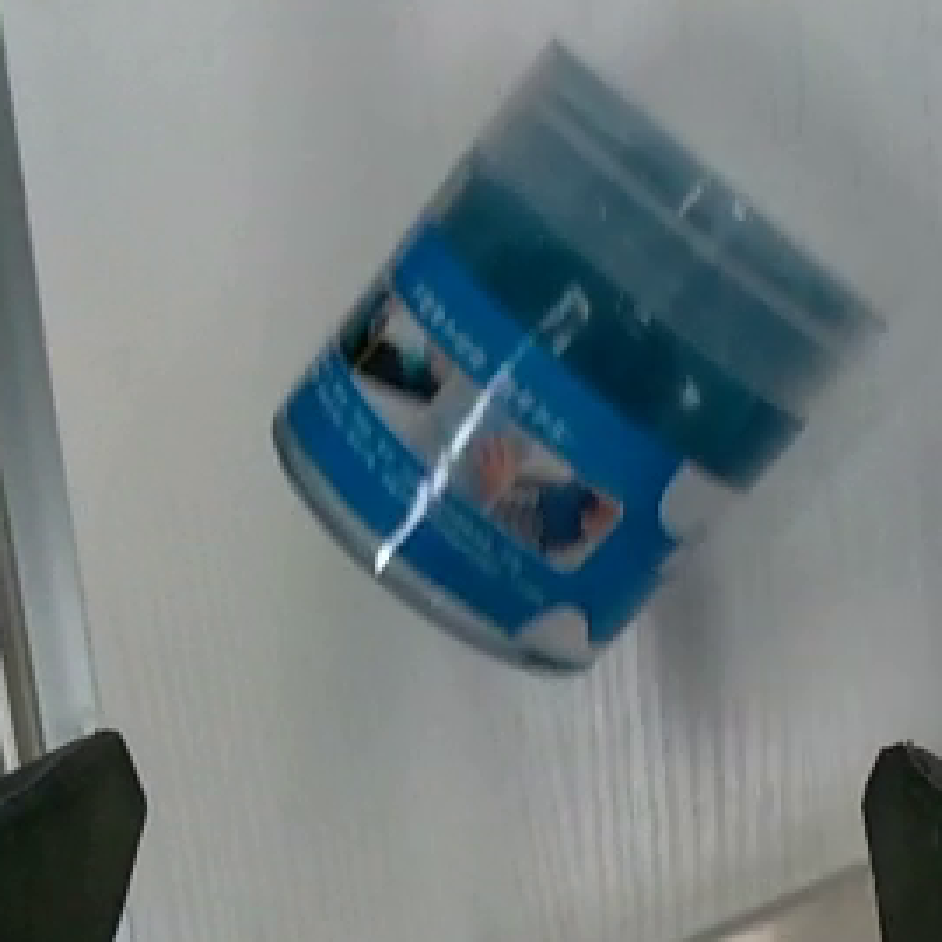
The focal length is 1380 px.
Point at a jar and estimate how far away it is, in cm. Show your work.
Location: (576, 355)
Edges: (387, 590), (723, 182)
Apparent span = √((723 − 387)² + (590 − 182)²) = 529 px
Actual span ≈ 7.0 cm
Depth = focal length × actual span ÷ apparent span = 1380 × 7.0 ÷ 529 = 18.3 cm
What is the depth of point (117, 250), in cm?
27.1
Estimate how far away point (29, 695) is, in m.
0.30
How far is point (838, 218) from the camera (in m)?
0.22
